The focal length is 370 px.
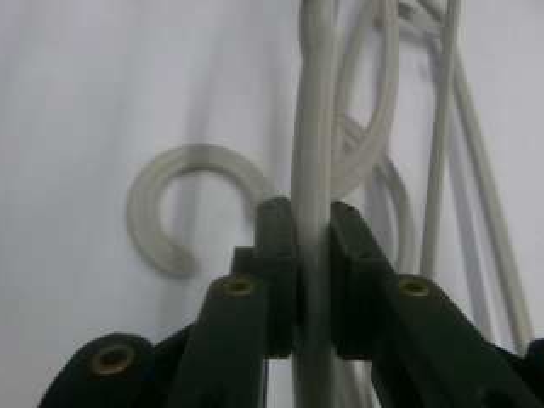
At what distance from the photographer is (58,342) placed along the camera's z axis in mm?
136

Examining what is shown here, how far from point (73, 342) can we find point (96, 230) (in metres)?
0.044

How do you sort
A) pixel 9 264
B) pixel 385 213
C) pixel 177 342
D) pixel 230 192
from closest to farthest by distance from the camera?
pixel 177 342 → pixel 9 264 → pixel 230 192 → pixel 385 213

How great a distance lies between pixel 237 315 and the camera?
0.065 m

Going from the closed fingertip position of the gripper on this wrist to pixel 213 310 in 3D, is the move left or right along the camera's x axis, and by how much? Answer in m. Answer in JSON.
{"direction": "left", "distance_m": 0.019}

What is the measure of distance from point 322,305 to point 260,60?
16.1 centimetres

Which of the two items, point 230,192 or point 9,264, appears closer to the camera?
point 9,264

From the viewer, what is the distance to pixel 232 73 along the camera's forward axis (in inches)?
7.87

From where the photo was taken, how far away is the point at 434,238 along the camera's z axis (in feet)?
0.656

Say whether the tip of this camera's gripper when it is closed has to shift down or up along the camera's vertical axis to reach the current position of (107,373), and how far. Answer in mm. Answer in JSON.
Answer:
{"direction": "down", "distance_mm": 17}

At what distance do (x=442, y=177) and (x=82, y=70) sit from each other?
20.2 centimetres

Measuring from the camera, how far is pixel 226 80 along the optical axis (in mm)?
198

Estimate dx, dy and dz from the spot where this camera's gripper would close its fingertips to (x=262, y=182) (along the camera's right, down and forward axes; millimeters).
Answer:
(-13, -19, 67)

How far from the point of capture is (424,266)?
192 millimetres

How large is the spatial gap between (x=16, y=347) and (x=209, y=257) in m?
0.078

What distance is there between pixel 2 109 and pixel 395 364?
182 mm

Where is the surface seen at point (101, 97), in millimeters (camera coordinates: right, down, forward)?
(-81, -51, 174)

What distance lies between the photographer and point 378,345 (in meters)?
0.076

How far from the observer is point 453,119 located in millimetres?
235

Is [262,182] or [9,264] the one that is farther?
[262,182]

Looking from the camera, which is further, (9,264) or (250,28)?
(250,28)

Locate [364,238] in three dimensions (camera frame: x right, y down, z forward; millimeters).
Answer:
(22, 8, 86)

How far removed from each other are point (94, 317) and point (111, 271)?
0.061ft

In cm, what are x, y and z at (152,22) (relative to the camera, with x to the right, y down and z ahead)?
(-6.4, -9.7, 19.7)

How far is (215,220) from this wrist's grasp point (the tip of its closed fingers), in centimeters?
6.6

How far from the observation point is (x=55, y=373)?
0.132m

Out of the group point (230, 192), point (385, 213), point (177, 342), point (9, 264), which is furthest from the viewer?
point (385, 213)
